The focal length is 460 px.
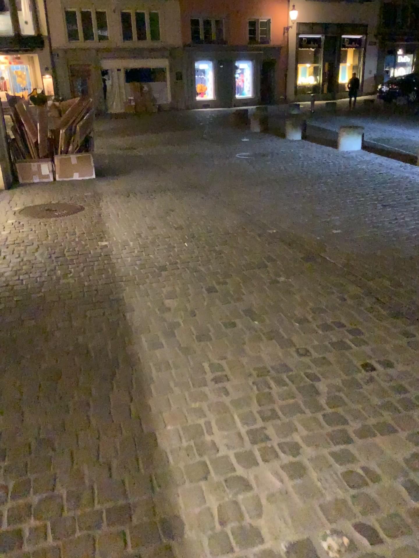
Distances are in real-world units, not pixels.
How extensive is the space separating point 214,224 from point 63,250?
1524mm

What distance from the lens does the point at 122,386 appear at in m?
2.23

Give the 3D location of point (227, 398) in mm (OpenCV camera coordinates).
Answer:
(85, 581, 2131)

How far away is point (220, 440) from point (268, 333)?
0.93m

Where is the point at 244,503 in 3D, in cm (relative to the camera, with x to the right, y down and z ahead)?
(12, 79, 159)

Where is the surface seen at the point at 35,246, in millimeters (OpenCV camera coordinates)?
(-1590, -244, 4238)

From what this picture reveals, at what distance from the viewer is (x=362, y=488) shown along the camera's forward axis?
1.64 meters

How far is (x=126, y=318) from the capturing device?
2.89m

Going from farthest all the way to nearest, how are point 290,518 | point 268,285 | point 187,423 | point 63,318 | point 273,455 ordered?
1. point 268,285
2. point 63,318
3. point 187,423
4. point 273,455
5. point 290,518

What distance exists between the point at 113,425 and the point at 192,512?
22.1 inches

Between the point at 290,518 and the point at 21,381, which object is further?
the point at 21,381

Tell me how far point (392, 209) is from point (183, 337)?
129 inches

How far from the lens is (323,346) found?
2.55m

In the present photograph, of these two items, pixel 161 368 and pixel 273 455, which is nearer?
pixel 273 455

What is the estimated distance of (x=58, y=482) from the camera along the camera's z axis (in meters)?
1.69

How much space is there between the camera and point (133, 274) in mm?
3549

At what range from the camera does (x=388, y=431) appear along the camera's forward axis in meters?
1.92

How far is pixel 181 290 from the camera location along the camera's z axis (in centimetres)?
328

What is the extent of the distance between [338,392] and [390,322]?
839mm

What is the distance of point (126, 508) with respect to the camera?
1.58 m

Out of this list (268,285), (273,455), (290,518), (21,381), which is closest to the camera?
(290,518)

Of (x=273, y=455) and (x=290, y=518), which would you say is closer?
(x=290, y=518)

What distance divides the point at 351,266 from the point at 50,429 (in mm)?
2574
